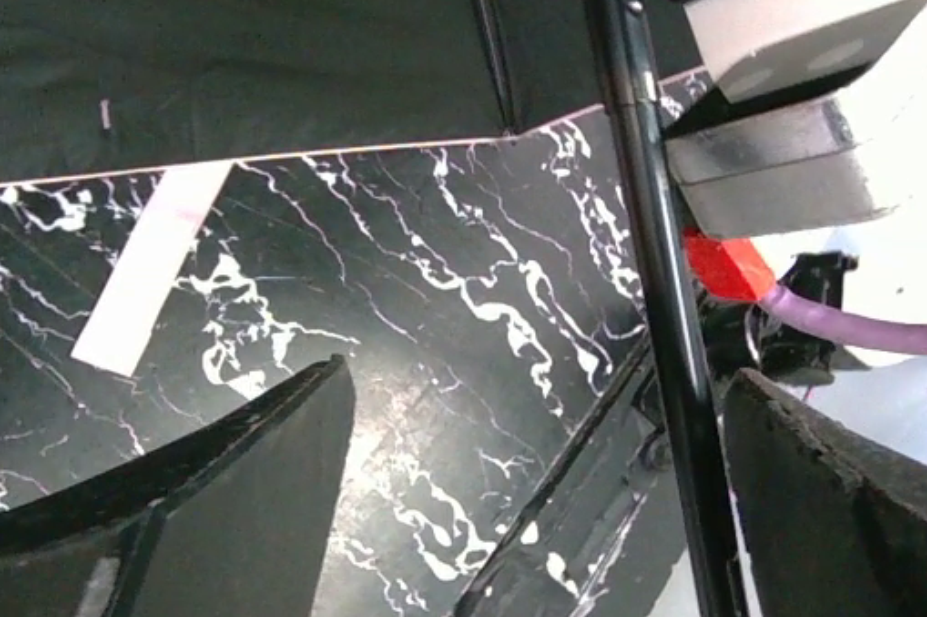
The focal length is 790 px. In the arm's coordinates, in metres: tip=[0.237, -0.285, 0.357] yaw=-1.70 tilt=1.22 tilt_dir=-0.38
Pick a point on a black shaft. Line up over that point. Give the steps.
Black shaft: at (689, 354)
Where the gripper would land: (184, 443)
Gap right in the image ~ 0.013 m
Gap up in the image ~ 0.001 m
Image right, in the arm's axes = (cos(yaw), sin(yaw)) = (cos(-1.70), sin(-1.70)) = (-0.129, -0.992)
Image up, in the arm's axes = (-sin(yaw), cos(yaw)) = (0.992, -0.129)
Move = gap right * image right + gap up * image up = 0.013 * (-0.129, -0.992) + 0.001 * (0.992, -0.129) = (-0.001, -0.013) m
New position = tip + move = (0.237, -0.285) + (-0.001, -0.013) = (0.236, -0.298) m
Length of the move = sqrt((-0.001)**2 + (-0.013)**2) = 0.013 m
Lined up already (within 0.02 m)? 0.013 < 0.02, so yes
